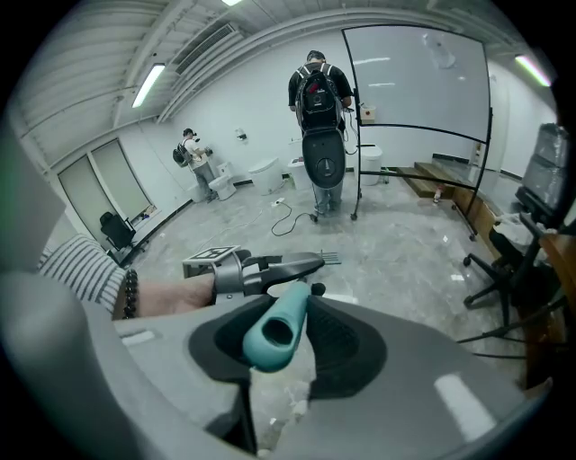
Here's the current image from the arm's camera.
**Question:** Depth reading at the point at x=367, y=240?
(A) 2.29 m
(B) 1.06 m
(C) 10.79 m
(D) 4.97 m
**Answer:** (B)

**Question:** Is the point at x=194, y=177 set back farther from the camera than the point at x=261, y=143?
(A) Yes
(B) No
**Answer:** (A)

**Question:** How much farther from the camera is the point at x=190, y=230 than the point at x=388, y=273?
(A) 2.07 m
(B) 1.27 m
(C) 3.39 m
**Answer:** (B)

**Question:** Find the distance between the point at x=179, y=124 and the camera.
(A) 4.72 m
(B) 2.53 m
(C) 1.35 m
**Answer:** (B)

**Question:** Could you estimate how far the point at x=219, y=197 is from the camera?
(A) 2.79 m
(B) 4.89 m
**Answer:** (A)

